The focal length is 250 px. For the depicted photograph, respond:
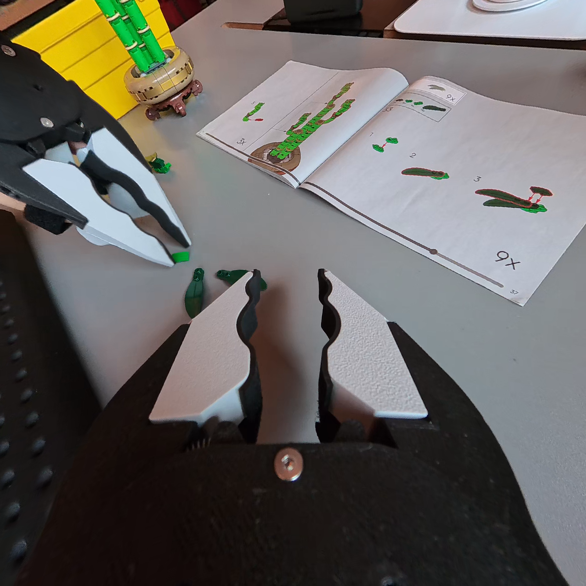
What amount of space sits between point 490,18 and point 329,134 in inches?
9.41

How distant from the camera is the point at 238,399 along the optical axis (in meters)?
0.07

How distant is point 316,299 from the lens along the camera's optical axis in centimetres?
17.9

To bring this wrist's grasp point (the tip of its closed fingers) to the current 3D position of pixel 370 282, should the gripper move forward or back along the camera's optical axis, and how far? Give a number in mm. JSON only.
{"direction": "forward", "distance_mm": 22}

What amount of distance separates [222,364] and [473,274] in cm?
16.6

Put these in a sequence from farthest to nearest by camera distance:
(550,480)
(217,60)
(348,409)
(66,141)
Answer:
1. (217,60)
2. (66,141)
3. (550,480)
4. (348,409)

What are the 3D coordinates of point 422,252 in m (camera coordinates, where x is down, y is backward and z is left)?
(-0.029, -0.175, -0.092)

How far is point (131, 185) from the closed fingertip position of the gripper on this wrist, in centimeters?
15.6

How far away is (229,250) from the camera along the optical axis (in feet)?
0.73

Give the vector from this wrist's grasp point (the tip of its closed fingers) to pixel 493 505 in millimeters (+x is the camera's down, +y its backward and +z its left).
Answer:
(54, 105, -41)

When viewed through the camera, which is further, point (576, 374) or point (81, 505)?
point (576, 374)

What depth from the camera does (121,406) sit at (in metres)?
0.07

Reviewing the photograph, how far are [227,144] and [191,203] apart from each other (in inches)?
3.72

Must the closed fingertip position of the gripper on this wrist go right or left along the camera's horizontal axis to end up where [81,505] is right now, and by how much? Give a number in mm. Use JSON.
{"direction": "left", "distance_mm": 39}

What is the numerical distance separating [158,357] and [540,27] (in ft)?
1.45

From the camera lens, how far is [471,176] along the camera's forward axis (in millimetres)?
193

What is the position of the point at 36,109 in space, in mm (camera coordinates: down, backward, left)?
(-116, -155, 161)

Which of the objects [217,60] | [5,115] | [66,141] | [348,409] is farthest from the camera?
[217,60]

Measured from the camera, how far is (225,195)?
258 millimetres

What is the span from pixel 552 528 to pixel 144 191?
30.9 cm

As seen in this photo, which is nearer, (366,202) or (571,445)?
(571,445)

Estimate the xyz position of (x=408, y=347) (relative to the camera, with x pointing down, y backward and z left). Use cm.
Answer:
(1.8, -8.3, -3.9)

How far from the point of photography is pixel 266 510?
44mm

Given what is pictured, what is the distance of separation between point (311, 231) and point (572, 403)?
18.4 centimetres

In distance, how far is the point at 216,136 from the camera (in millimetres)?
311

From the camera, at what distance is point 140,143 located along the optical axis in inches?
14.05

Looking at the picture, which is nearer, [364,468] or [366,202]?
[364,468]
